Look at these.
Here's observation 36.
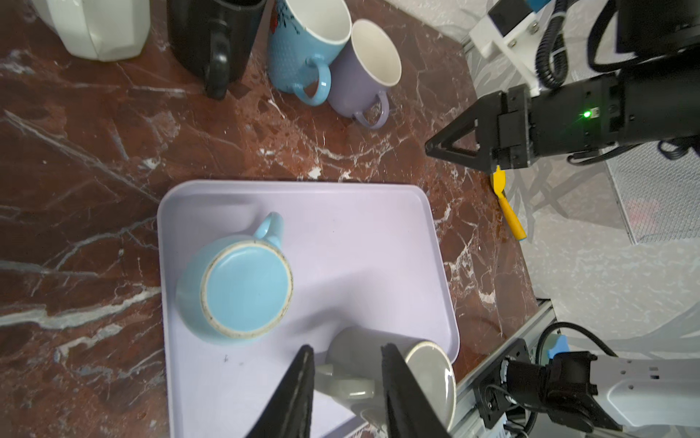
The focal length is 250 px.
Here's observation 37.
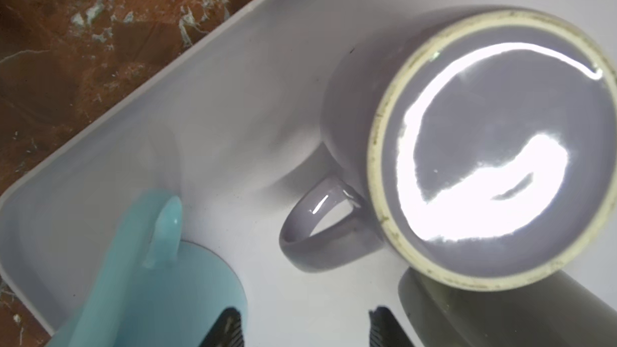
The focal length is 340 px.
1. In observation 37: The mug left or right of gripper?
right
